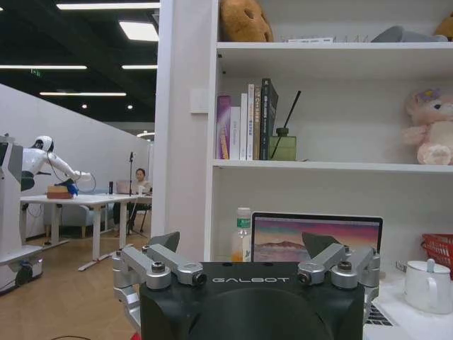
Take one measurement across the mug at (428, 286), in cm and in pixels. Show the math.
Physical span ≈ 11.7 cm
Opposite edges: (428, 260), (428, 312)
Span in pixels = 312 - 260 = 52 px
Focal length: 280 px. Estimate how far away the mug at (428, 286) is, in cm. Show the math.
Distance = focal length * physical span / span in pixels = 280 * 11.7 / 52 = 63.0 cm
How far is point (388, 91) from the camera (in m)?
1.00
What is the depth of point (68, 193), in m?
3.23
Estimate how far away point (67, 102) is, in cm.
662.6
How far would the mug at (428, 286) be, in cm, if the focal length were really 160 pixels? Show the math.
Distance = focal length * physical span / span in pixels = 160 * 11.7 / 52 = 36.0 cm
